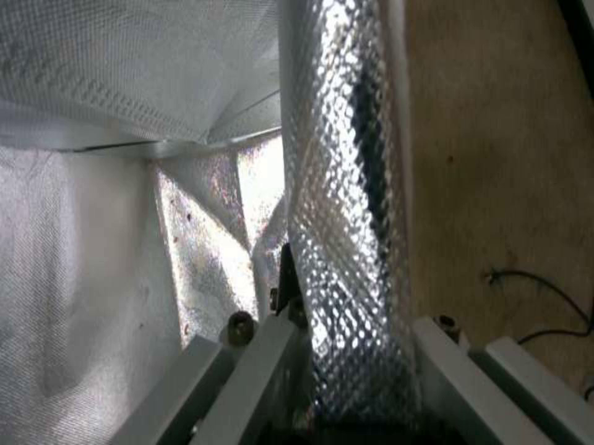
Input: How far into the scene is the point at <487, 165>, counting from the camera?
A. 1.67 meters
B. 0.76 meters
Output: B. 0.76 meters
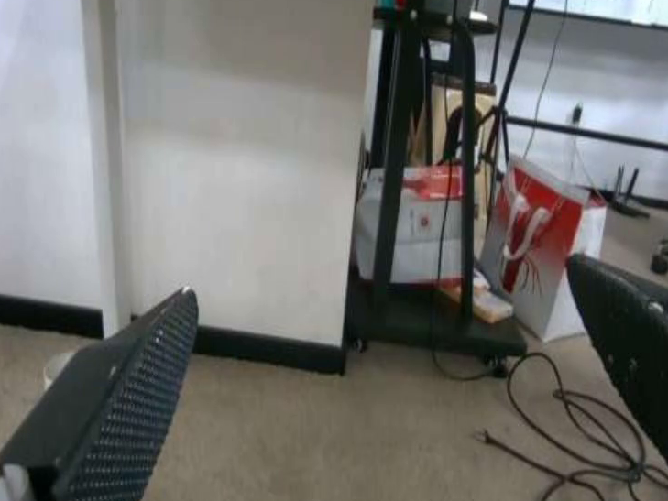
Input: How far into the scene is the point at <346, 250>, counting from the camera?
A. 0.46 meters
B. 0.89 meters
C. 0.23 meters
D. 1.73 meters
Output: B. 0.89 meters
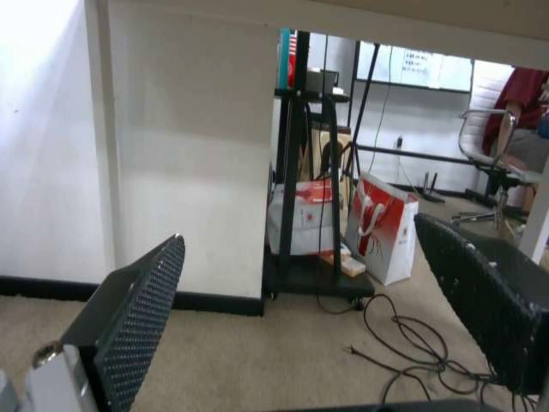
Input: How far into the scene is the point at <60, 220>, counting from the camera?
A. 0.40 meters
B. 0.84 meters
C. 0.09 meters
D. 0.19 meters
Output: B. 0.84 meters
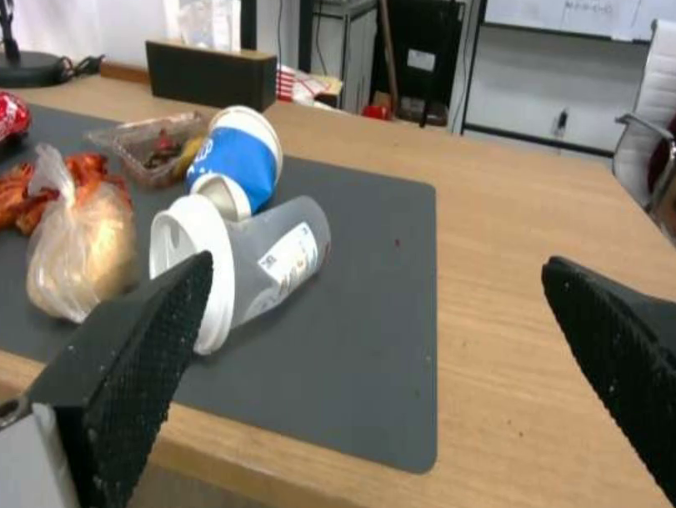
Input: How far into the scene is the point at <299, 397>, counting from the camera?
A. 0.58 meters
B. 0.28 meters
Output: B. 0.28 meters
